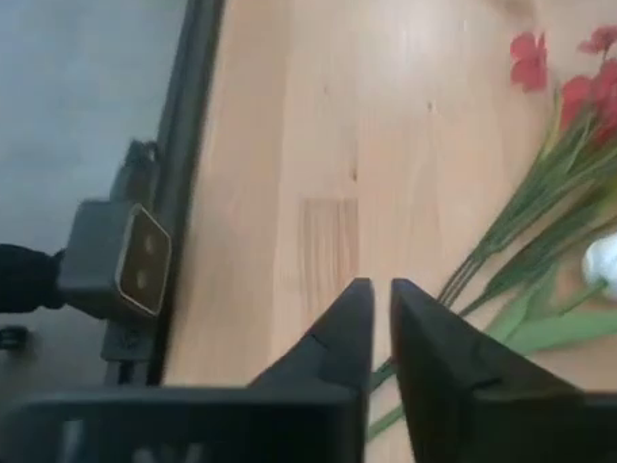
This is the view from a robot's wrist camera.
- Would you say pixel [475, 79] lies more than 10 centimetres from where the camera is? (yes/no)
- yes
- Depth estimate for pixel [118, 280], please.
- 17.7 centimetres
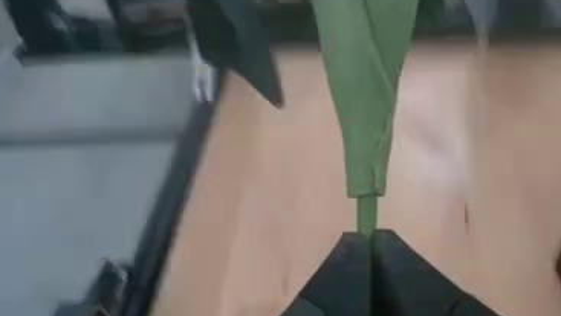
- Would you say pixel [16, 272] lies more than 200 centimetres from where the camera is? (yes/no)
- no
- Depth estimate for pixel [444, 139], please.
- 44.9 centimetres
